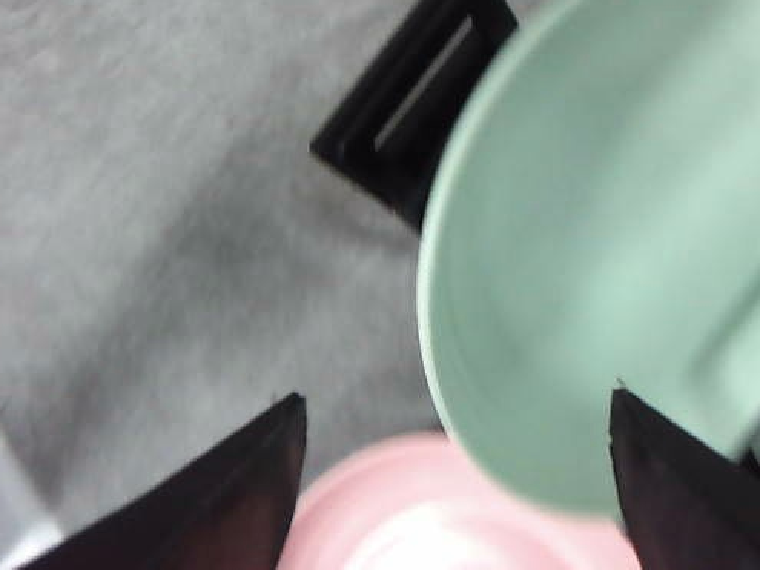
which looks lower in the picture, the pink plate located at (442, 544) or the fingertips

the pink plate located at (442, 544)

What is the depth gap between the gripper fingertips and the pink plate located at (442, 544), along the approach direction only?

15 cm

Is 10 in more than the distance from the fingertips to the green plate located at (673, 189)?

yes

